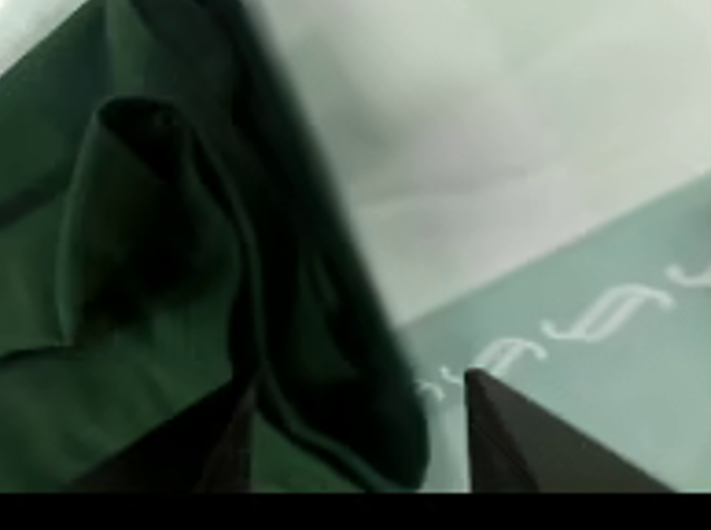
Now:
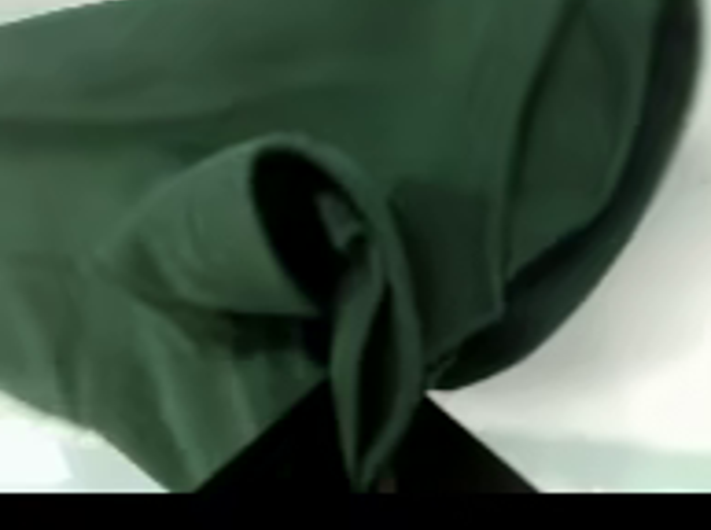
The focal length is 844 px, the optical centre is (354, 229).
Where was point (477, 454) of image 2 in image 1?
on the gripper
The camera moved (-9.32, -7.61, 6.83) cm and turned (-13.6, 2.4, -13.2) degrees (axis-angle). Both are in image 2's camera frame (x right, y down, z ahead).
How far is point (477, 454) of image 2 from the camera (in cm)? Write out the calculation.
Match in image 1: it moves with the camera, so can't triangulate
Depth ~ 14.7 cm
